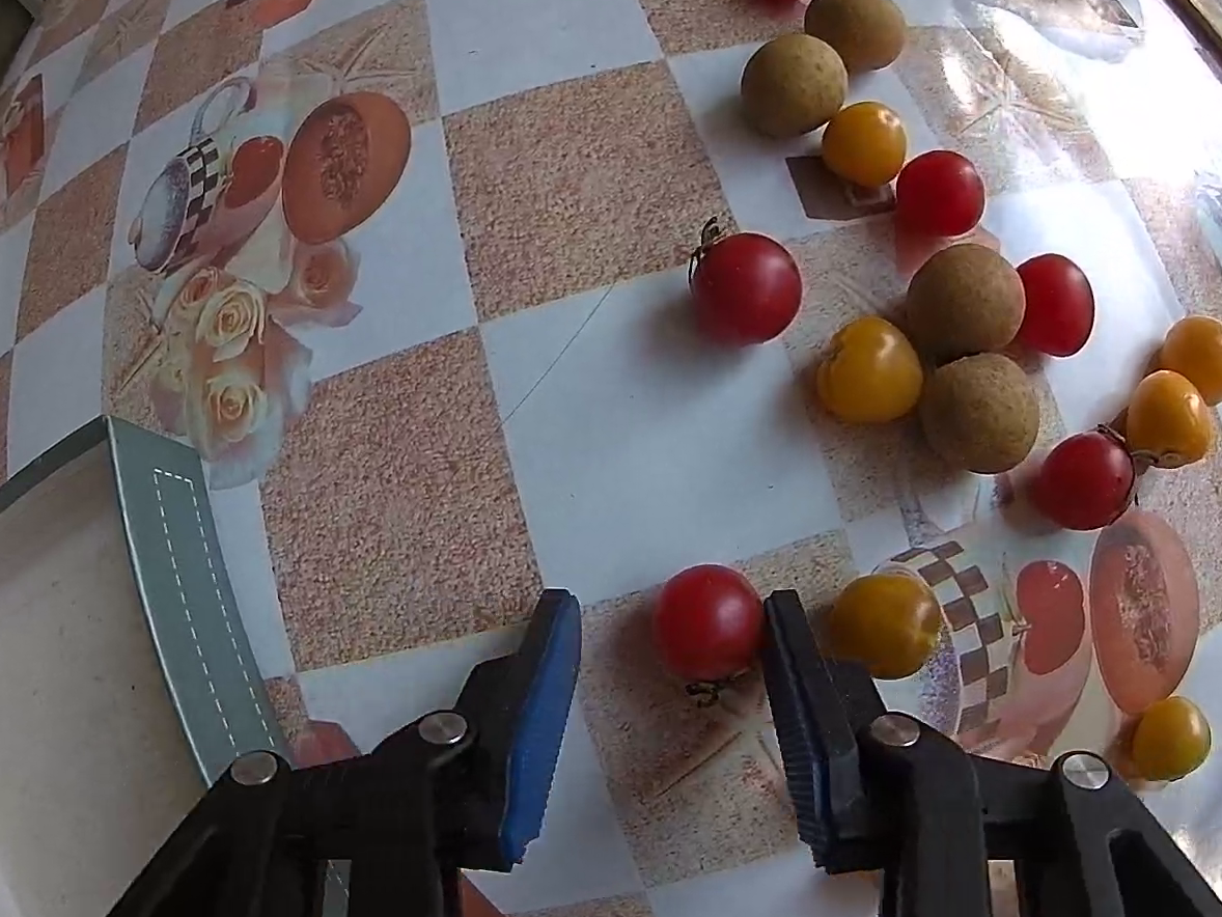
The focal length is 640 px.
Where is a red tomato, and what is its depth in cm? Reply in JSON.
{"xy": [709, 621], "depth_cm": 10.7}
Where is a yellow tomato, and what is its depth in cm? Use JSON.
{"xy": [885, 624], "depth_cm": 10.9}
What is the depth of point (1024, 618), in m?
0.124
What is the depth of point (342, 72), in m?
0.153
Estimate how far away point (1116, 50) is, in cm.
15.9
